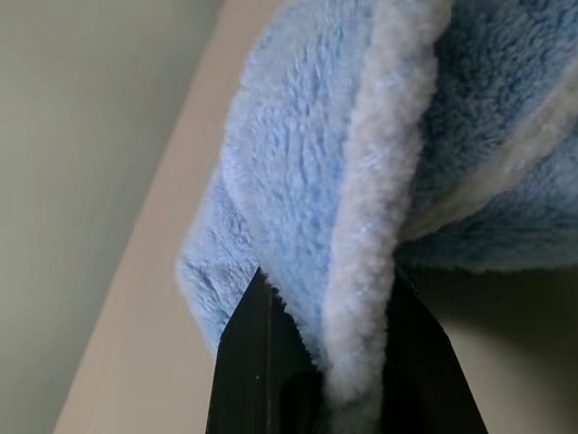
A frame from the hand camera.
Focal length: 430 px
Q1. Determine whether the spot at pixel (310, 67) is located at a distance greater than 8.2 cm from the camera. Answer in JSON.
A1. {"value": false}

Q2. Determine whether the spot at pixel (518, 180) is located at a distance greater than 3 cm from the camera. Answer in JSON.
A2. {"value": true}

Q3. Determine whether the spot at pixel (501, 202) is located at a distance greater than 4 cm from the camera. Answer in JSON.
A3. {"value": true}

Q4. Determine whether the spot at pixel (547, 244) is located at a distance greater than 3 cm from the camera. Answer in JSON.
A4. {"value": true}

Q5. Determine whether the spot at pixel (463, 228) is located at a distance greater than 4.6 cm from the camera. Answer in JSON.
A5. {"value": true}

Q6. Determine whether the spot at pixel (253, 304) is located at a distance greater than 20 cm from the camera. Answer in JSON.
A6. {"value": false}

